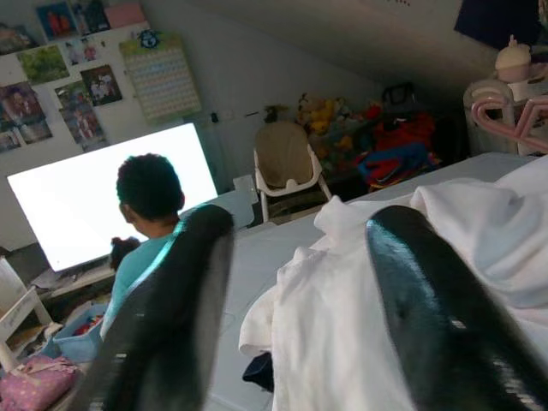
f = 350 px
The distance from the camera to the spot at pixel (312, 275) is 25 cm.
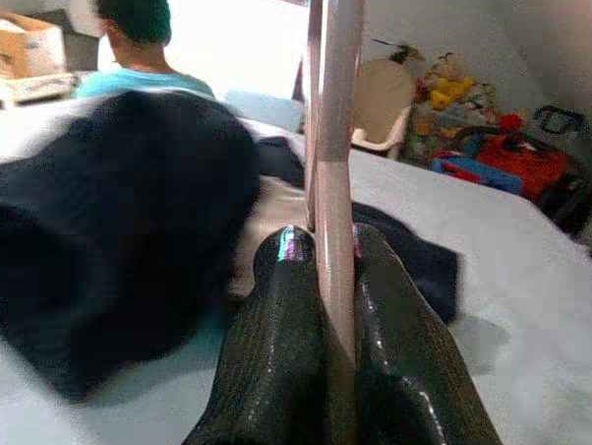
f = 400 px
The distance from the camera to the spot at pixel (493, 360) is 27 cm.
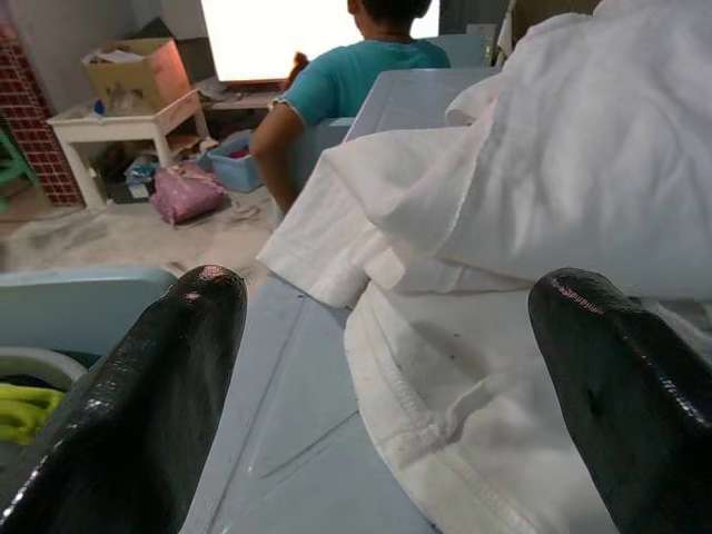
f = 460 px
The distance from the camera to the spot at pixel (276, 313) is 24 cm.
